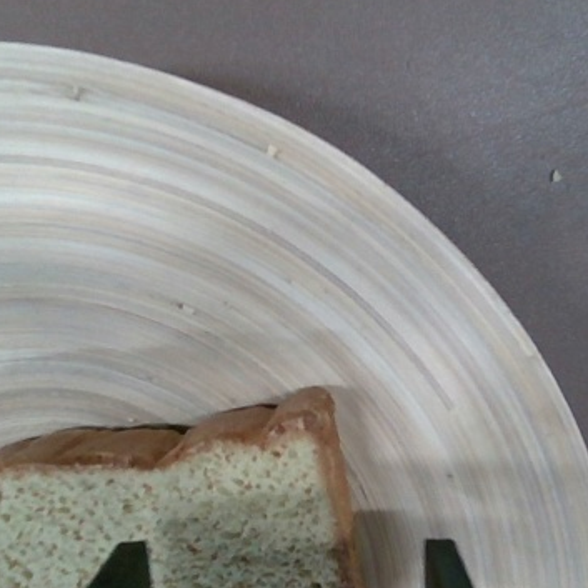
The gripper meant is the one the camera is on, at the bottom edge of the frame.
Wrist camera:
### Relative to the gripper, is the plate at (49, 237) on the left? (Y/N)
Y.

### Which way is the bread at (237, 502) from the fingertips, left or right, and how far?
Left by 1.2cm.

